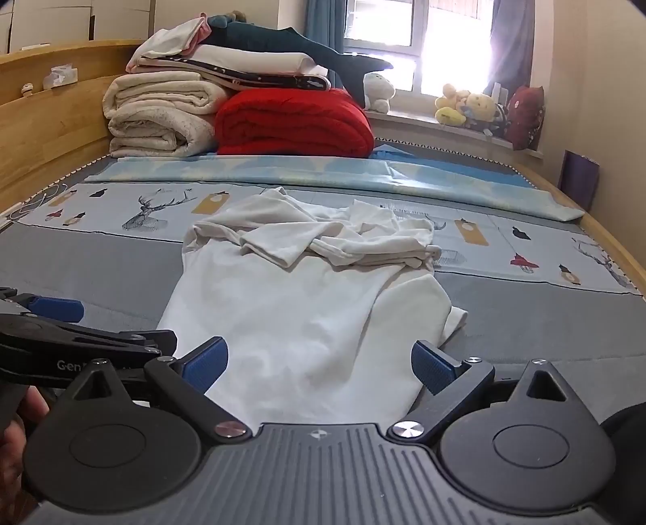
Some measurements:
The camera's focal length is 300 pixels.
Question: Which of the surface at column 204, row 38 and the white garment at column 294, row 315 is at the greater distance from the camera?
A) the white garment at column 294, row 315
B) the surface at column 204, row 38
Answer: B

Question: From where this photo was taken, how far away is the surface at column 515, row 397?
A) 0.111 meters
B) 0.036 meters
C) 0.195 meters
D) 0.064 meters
Answer: D

Question: How much distance separates the camera from the surface at column 470, row 129?
A) 0.711 meters
B) 1.350 meters
Answer: B

